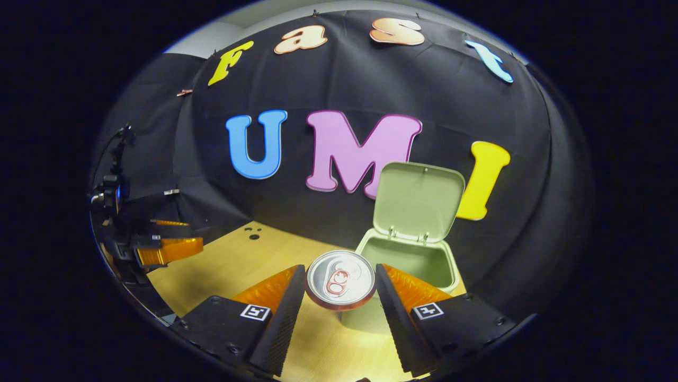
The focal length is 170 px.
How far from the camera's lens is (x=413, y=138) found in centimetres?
42.4

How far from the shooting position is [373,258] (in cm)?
43.3

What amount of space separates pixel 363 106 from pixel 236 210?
841 millimetres

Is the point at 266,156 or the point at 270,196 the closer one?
the point at 266,156

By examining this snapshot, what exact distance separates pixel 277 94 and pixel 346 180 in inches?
17.15

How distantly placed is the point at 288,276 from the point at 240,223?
0.902m

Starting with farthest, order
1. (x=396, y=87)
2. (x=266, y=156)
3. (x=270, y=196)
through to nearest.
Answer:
(x=270, y=196) → (x=266, y=156) → (x=396, y=87)

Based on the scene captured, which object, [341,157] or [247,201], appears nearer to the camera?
[341,157]

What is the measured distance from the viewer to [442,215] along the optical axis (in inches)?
12.94

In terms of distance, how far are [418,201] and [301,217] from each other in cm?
51.1

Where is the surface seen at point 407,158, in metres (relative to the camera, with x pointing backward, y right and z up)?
(-0.453, 0.197, 0.123)

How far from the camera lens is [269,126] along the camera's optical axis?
1.712 feet

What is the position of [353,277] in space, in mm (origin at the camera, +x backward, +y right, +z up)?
(-118, 11, -72)

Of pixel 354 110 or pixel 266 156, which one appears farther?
pixel 266 156

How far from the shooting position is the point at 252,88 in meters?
0.473

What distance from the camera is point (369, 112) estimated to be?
0.433 metres

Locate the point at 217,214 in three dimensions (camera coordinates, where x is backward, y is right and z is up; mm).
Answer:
(-771, -689, -119)

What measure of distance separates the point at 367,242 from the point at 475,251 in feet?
1.774

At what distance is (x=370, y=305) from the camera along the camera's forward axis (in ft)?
0.722

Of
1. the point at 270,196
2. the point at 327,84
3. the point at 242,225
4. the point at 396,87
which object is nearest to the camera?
the point at 396,87

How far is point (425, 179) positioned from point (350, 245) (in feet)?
1.641

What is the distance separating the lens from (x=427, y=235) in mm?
359

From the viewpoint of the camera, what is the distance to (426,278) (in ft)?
1.150
